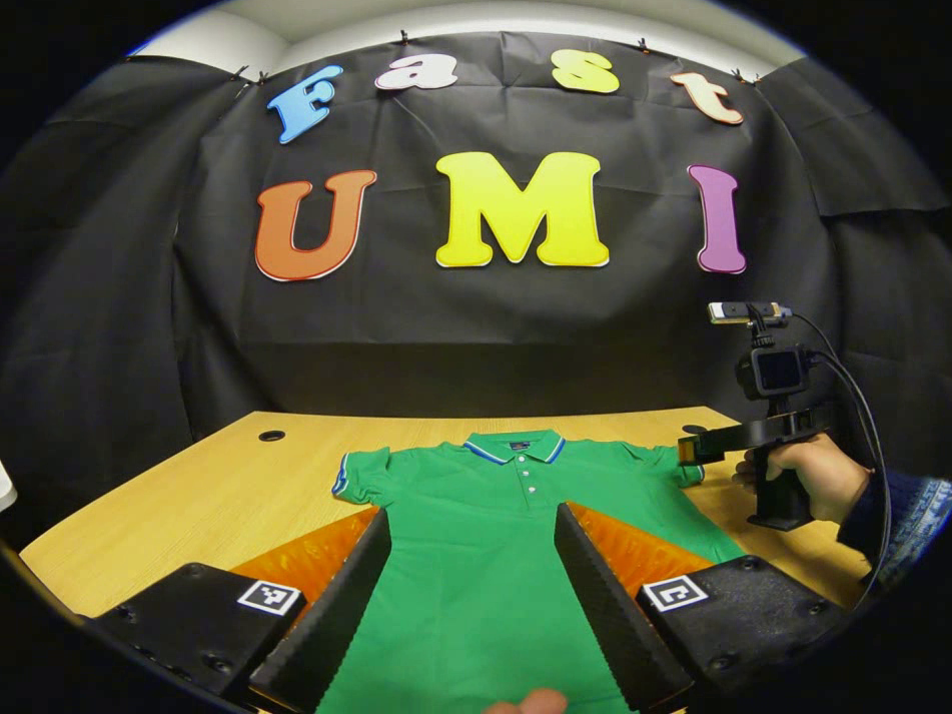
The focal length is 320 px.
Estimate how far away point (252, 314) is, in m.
0.602
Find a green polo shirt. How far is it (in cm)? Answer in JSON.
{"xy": [487, 565], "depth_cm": 23.3}
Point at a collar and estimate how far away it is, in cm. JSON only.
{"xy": [487, 445], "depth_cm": 47.7}
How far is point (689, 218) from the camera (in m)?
0.524
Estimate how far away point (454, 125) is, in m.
0.485
